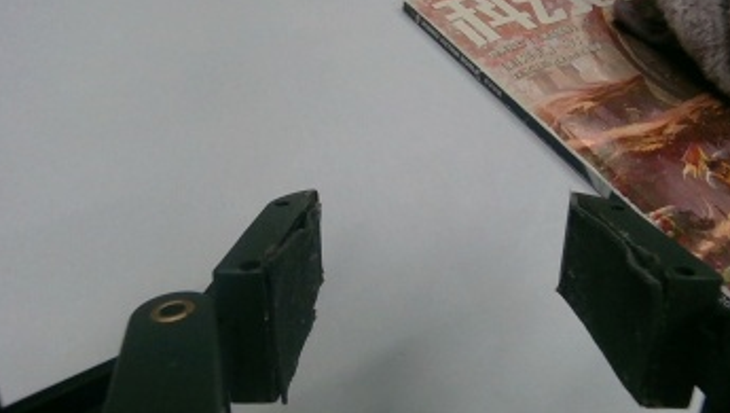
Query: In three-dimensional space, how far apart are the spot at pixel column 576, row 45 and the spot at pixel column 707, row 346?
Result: about 7.6 inches
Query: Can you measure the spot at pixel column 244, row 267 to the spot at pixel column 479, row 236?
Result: about 4.1 inches
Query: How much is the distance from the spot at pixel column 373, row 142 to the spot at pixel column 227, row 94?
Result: about 2.6 inches
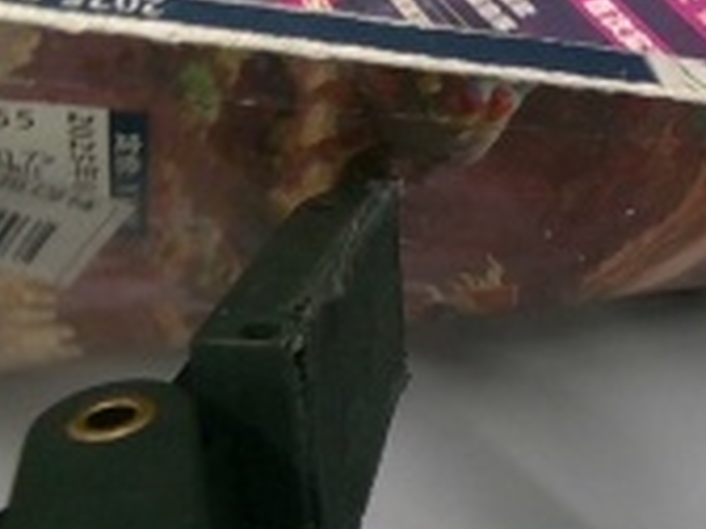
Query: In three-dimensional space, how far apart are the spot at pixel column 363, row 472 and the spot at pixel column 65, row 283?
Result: about 1.6 inches
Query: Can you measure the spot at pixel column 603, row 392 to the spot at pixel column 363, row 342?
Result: about 3.2 inches
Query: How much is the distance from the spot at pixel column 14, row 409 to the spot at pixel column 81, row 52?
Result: about 4.1 inches
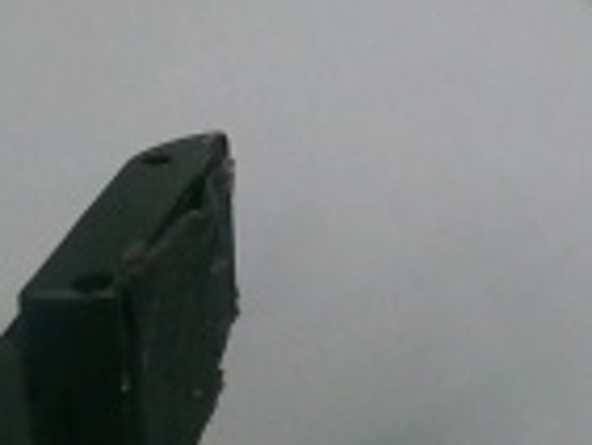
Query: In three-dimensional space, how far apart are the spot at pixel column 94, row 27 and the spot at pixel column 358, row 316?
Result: about 3.2 inches
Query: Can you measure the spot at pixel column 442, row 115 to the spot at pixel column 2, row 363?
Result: about 4.7 inches
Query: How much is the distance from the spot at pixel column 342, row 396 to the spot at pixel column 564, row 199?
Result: about 2.2 inches
